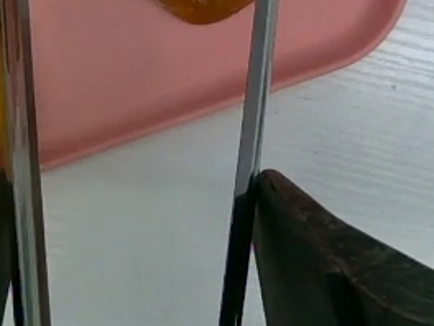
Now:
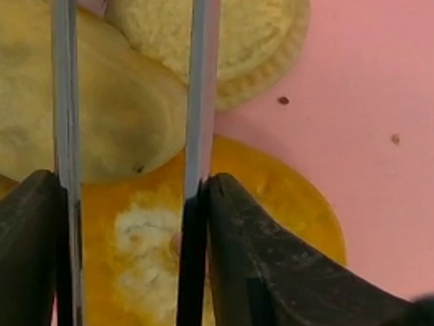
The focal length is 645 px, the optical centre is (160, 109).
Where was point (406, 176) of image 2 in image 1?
out of view
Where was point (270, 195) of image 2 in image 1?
out of view
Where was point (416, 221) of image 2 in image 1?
[100, 36]
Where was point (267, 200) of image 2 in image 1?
out of view
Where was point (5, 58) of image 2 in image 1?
out of view
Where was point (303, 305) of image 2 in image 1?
on the gripper
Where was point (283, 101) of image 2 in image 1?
out of view
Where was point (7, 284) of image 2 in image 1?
on the gripper
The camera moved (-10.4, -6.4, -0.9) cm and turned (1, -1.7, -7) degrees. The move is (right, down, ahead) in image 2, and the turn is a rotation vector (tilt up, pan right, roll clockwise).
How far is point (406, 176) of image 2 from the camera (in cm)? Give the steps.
Same point in image 1: out of view, so can't triangulate
Depth by eye: about 23.2 cm
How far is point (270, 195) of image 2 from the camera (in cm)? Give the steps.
Same point in image 1: out of view, so can't triangulate
Depth by eye: about 20.2 cm
